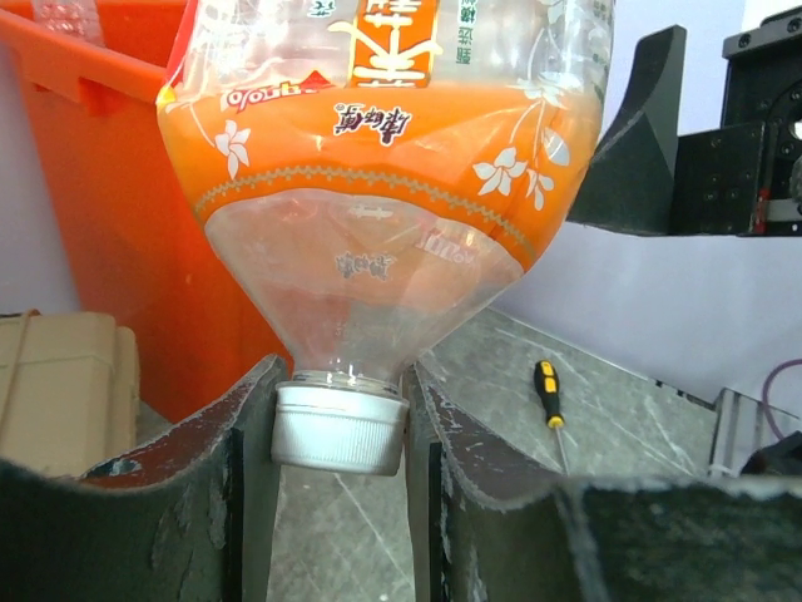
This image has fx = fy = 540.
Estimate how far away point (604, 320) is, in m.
0.815
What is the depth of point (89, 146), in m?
0.441
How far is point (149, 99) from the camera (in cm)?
34.2
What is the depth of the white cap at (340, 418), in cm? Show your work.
Real span: about 1.7 cm
Endpoints: (333, 471), (344, 390)
Apparent span = sqrt((344 - 333)^2 + (471 - 390)^2) = 82 px
Distance from the camera = focal length * real span / apparent span = 540 * 1.7 / 82 = 11.2 cm
